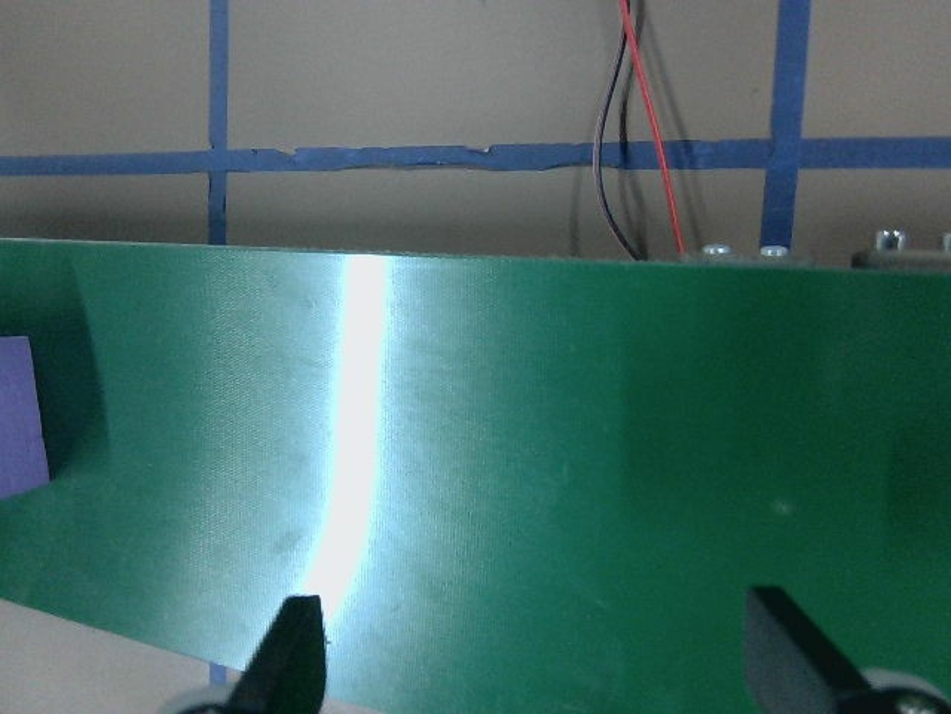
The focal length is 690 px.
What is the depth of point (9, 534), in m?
0.276
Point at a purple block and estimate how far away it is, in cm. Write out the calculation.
Location: (24, 469)
Opposite edges: (24, 336), (24, 491)
Apparent size = 491 - 336 = 155 px
True size ≈ 5.9 cm
Depth = focal length * true size / apparent size = 690 * 5.9 / 155 = 26.3 cm
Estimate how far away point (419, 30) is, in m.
0.273
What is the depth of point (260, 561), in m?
0.237
